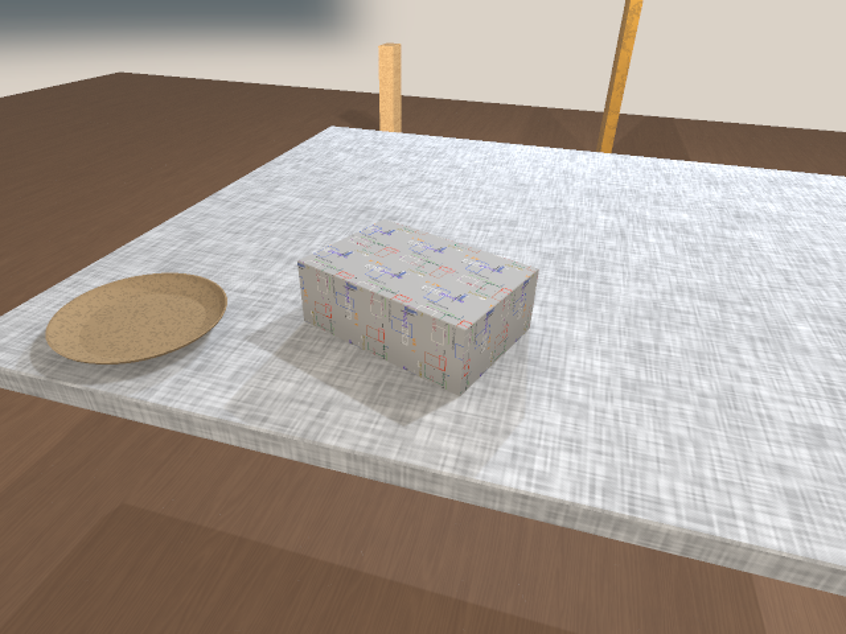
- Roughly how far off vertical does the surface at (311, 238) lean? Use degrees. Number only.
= 90
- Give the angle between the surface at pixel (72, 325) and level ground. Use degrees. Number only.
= 23
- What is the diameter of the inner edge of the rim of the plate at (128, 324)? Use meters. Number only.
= 0.17
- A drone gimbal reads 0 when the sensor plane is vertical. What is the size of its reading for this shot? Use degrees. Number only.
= 33
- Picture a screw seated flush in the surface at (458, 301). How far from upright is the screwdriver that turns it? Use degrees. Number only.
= 0
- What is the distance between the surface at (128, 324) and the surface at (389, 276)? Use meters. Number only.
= 0.29
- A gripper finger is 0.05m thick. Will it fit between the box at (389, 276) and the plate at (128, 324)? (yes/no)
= yes
